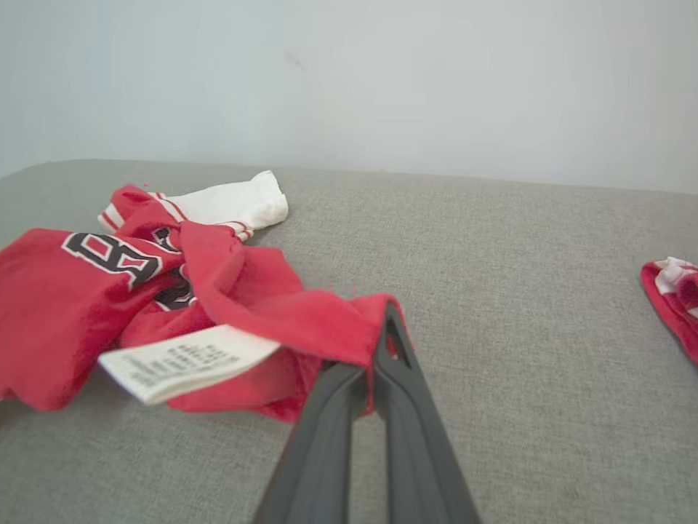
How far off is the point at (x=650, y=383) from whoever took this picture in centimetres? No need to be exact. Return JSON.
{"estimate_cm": 18}
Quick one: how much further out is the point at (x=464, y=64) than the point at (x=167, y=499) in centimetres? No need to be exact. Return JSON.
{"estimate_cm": 29}
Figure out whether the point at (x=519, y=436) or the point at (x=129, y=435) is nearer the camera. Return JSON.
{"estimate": "point at (x=519, y=436)"}
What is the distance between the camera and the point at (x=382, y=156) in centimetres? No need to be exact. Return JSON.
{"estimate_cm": 58}
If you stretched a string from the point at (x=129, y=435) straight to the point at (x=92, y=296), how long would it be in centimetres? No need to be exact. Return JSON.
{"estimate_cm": 8}
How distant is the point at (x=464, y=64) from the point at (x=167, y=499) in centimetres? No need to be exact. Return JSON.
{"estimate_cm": 52}
